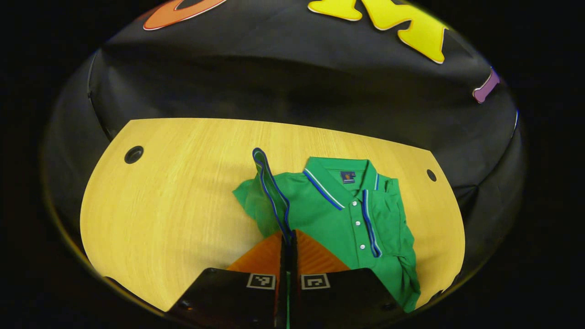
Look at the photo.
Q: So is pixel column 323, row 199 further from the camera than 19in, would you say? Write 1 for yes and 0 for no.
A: 0
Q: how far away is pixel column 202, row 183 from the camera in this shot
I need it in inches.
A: 7
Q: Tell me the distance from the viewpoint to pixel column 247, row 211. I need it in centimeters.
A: 17
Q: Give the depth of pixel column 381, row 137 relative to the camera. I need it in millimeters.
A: 359
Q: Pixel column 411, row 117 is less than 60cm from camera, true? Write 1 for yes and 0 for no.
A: 1
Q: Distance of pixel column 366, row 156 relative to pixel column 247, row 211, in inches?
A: 10
